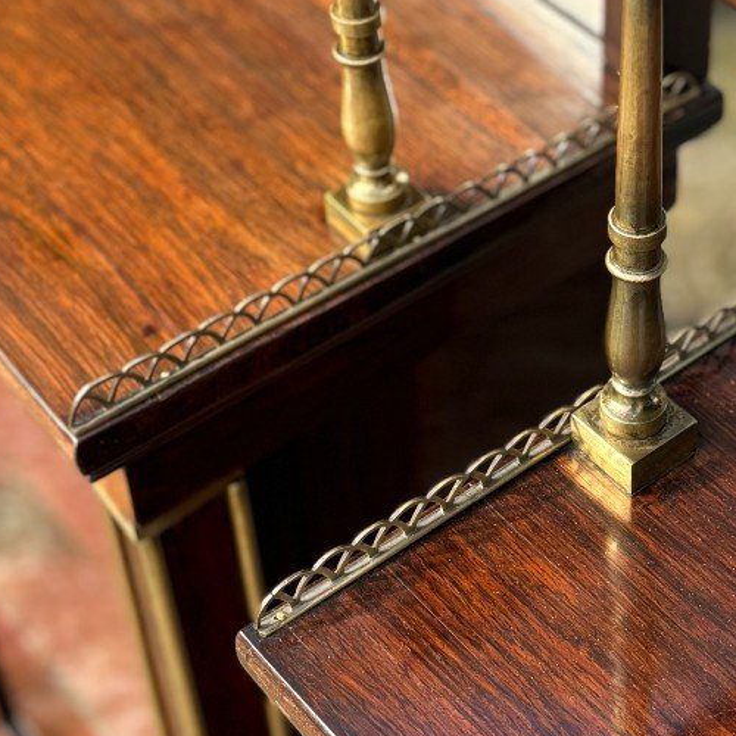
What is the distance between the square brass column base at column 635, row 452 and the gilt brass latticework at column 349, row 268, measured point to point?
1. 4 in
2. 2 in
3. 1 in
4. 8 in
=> 4
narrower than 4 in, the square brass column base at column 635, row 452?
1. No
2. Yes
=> 2
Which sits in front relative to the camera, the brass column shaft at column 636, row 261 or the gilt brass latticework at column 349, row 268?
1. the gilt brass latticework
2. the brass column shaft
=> 2
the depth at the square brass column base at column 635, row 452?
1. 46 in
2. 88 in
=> 1
